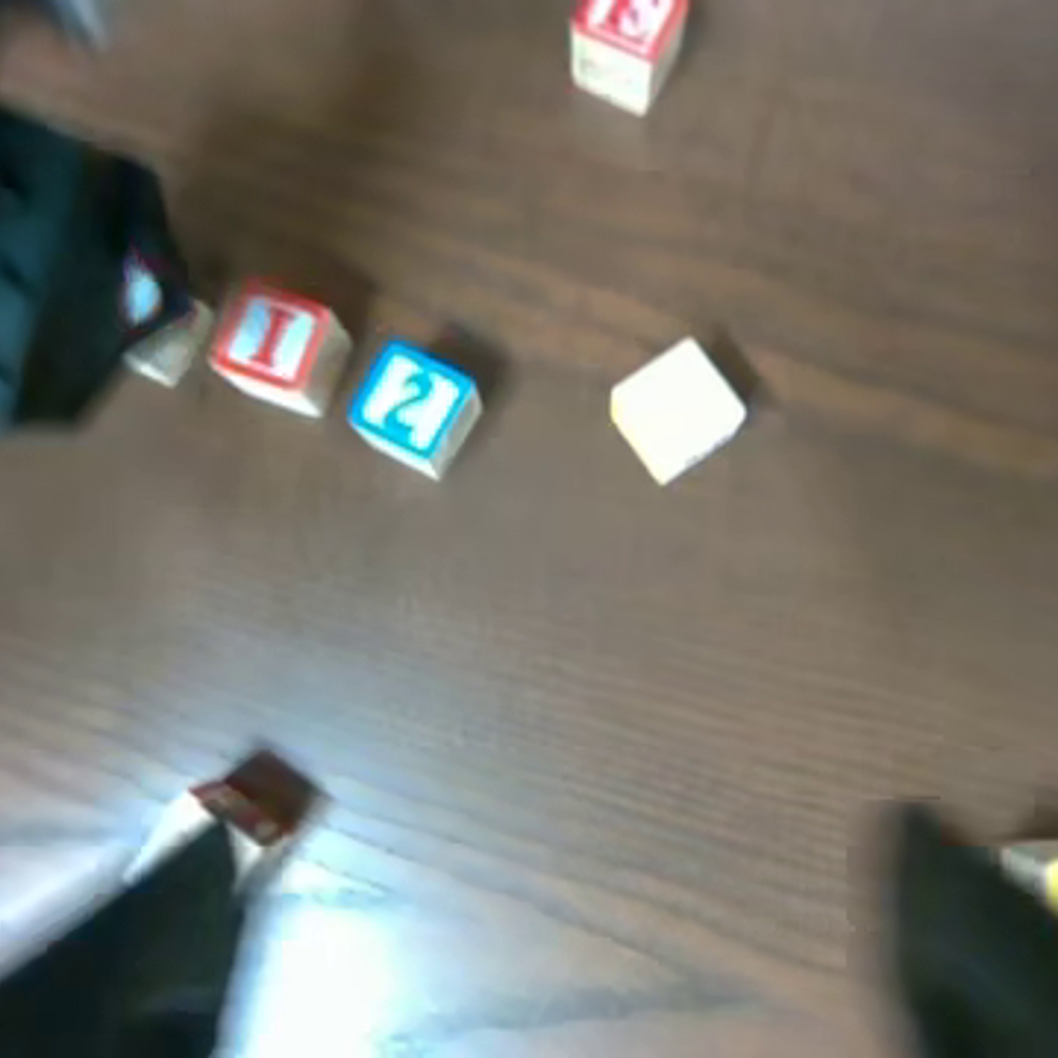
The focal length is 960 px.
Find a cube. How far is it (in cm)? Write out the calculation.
Location: (280, 342)
Edges: (261, 399), (299, 297)
Size in the image = √((299 − 261)² + (399 − 297)²) = 109 px
Actual size ≈ 3.4 cm
Depth = focal length × actual size ÷ size in the image = 960 × 3.4 ÷ 109 = 29.9 cm
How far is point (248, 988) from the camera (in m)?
0.300
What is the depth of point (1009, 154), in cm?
33.2
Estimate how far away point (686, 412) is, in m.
0.291
